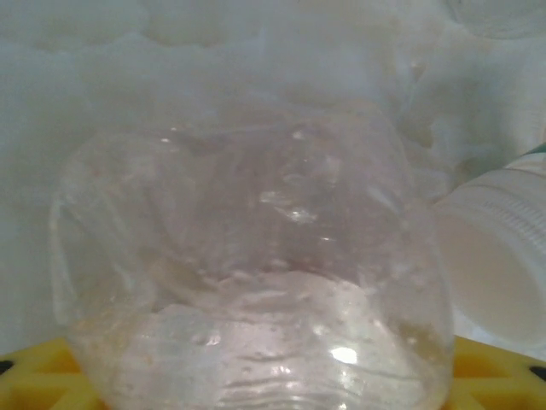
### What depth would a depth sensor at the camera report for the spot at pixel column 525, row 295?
0.069 m

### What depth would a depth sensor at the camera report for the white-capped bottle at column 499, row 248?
0.071 m

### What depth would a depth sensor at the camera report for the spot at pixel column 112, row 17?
0.077 m

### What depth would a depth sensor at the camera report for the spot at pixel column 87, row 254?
0.083 m

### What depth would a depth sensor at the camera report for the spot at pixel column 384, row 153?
0.099 m

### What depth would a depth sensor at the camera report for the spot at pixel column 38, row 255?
0.082 m

